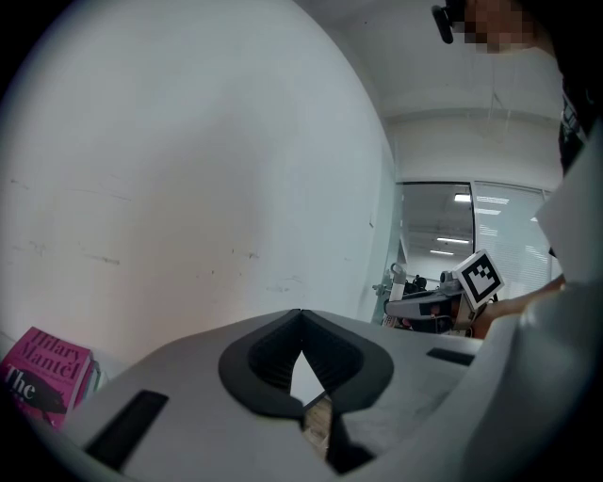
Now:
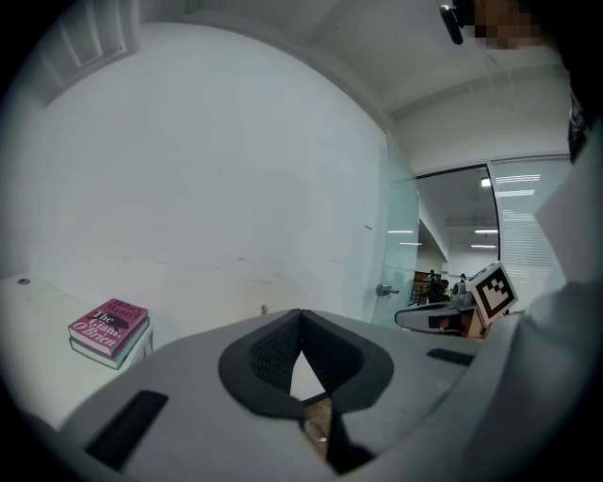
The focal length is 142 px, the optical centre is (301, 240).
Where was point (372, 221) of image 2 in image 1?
[374, 219]
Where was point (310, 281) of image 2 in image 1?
[325, 283]
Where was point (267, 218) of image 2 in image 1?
[292, 196]
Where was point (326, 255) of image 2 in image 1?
[341, 252]
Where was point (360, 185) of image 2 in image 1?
[370, 180]
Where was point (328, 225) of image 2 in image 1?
[346, 217]
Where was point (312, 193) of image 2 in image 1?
[337, 176]
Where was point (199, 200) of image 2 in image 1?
[191, 141]
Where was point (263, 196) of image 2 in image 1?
[290, 162]
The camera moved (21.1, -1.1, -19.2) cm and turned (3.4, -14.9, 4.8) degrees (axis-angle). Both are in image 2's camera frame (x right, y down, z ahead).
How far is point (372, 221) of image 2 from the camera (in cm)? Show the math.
Match in image 1: (374, 219)
Lens distortion: small
Corrected for the turn = (374, 219) rotated by (-3.4, 14.9, -4.8) degrees = (426, 215)
Shift in x = 426 - 372 = 54 px
Pixels from centre = 426 - 301 = 125 px
Depth = (focal length * move right - pixels from centre * move ahead) / shift = (142 * 21.1 - 125 * (-19.2)) / 54 = (2996.2 - (-2400)) / 54 = 5396.2 / 54 = 99.9 cm
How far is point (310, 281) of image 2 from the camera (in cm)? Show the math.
Match in image 1: (325, 283)
Lens distortion: small
Corrected for the turn = (325, 283) rotated by (-3.4, 14.9, -4.8) degrees = (371, 293)
Shift in x = 371 - 310 = 61 px
Pixels from centre = 371 - 301 = 70 px
Depth = (focal length * move right - pixels from centre * move ahead) / shift = (142 * 21.1 - 70 * (-19.2)) / 61 = (2996.2 - (-1344)) / 61 = 4340.2 / 61 = 71.2 cm
